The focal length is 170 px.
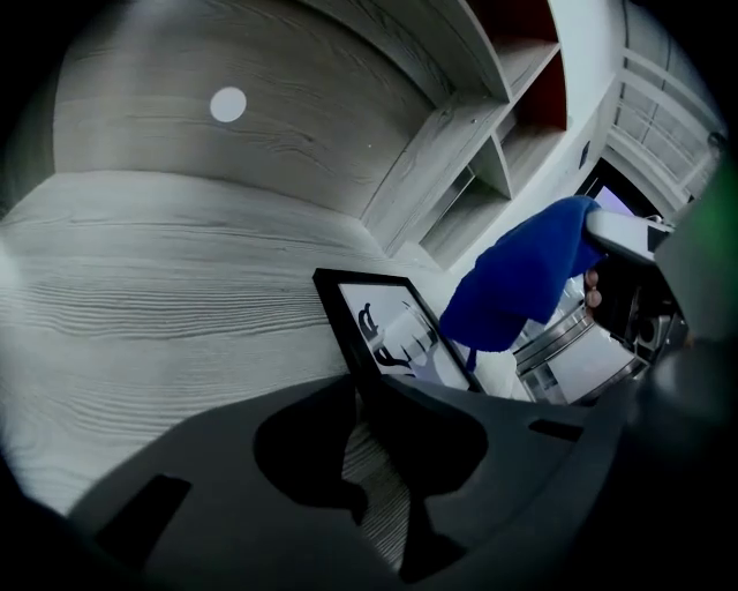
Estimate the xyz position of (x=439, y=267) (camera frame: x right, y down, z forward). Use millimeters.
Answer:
(212, -81, 497)

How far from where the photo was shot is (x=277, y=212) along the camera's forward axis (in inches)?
8.30

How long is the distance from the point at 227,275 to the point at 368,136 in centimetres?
30.6

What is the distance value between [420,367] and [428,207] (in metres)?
0.24

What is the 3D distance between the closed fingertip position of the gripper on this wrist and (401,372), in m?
0.03

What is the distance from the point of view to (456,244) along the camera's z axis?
0.47 m

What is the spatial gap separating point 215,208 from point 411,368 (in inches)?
10.54

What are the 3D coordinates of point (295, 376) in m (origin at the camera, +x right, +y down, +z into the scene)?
(-0.044, 0.050, 0.095)

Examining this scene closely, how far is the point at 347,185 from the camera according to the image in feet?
0.98

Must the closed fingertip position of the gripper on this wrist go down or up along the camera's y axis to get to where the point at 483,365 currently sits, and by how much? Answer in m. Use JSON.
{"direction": "down", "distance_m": 0.062}

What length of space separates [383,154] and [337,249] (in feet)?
0.72

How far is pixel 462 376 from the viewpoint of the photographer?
0.17 m

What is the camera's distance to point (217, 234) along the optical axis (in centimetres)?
13.0

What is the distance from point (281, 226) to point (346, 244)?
0.10m

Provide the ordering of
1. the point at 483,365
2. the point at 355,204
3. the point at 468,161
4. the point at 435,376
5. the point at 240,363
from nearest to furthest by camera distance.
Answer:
1. the point at 240,363
2. the point at 435,376
3. the point at 468,161
4. the point at 483,365
5. the point at 355,204

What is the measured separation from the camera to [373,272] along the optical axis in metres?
0.24

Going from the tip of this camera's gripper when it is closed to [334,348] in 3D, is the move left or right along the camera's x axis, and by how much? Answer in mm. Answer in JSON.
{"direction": "left", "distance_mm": 33}

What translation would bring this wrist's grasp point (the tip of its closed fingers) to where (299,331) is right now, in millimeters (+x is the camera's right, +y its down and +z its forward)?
(-58, -26, 9)

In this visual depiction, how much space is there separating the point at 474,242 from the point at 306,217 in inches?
17.01

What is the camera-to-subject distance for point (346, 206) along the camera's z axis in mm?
334

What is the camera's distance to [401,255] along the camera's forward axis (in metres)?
0.36

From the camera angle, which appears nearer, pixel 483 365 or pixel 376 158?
pixel 483 365

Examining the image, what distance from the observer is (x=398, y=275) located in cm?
28.3

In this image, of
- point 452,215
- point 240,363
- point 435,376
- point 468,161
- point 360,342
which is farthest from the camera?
point 452,215

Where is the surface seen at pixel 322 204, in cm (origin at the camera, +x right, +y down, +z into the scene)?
(-9.0, -17.2, 30.8)

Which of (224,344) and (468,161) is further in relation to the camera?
(468,161)

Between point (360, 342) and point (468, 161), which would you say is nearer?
point (360, 342)
